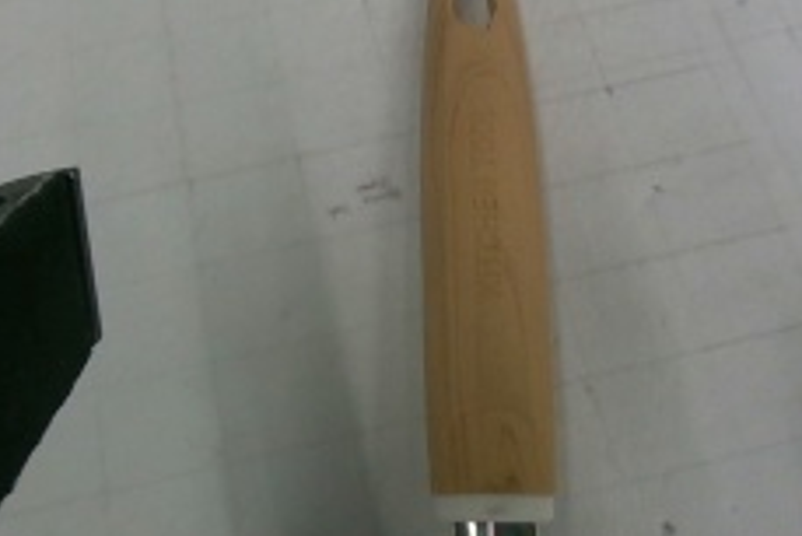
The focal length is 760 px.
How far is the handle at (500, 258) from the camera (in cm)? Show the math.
Physical size ≈ 2.3 cm
Edges: (421, 261), (547, 257)
Size in the image = √((547 - 421)² + (261 - 257)²) = 126 px
Distance = focal length · physical size / size in the image = 760 · 2.3 / 126 = 13.9 cm
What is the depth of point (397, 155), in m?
0.17
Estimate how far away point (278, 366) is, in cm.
15.0
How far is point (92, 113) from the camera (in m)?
0.17
